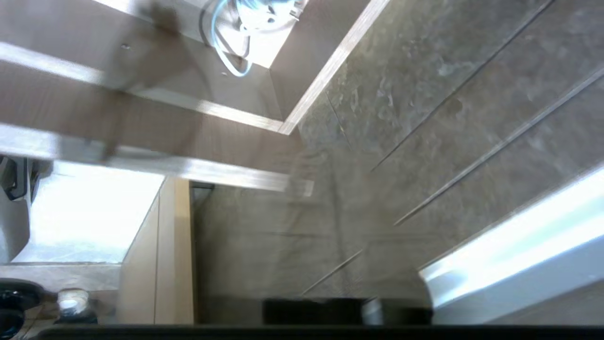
Point (x=465, y=279) appears at a camera distance of 34.9 cm.
Looking through the camera, point (x=88, y=247) is about 122.3 cm away.
Along the camera's viewing axis, point (x=446, y=296) is 37.5 cm out.
